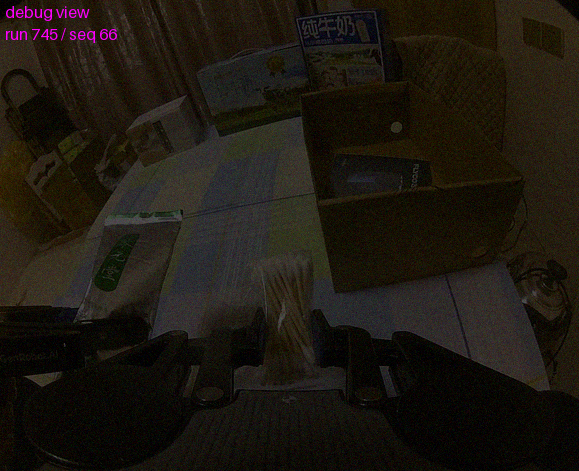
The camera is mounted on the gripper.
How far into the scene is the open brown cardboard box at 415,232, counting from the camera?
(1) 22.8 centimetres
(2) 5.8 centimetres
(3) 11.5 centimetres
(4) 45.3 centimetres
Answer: 1
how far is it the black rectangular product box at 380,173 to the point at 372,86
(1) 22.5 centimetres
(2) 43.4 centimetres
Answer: 1
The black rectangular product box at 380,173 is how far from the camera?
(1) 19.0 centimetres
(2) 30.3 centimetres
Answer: 2
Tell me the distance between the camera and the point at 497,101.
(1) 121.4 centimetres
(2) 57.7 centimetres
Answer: 2
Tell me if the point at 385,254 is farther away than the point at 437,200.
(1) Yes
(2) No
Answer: 1
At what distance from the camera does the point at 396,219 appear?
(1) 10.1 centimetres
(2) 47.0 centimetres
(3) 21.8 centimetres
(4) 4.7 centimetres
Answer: 3
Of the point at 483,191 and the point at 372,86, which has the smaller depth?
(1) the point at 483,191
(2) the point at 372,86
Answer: 1
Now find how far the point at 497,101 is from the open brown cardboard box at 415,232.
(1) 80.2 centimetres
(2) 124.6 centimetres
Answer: 1
